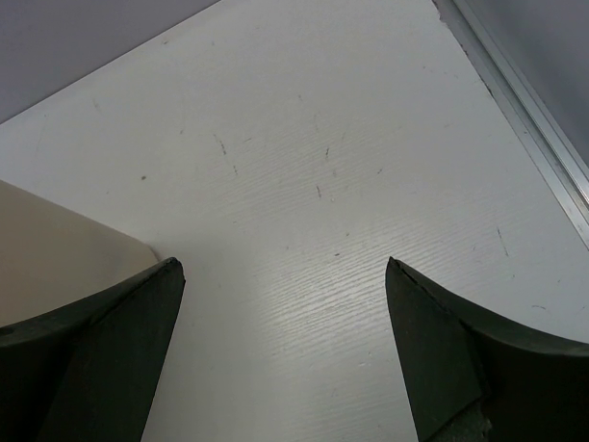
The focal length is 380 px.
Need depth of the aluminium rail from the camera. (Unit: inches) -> 13.7
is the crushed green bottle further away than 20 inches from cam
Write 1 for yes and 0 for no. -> Not in the image
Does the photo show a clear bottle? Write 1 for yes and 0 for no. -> 0
